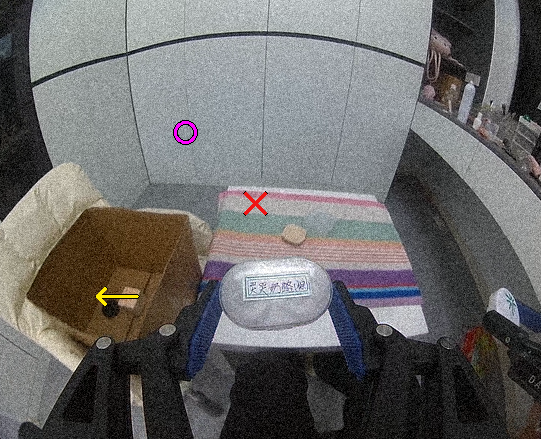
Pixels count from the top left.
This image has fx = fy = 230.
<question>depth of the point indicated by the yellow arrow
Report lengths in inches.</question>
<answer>18.1 in</answer>
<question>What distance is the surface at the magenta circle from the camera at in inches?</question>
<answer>53.1 in</answer>
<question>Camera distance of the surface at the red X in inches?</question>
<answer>28.9 in</answer>
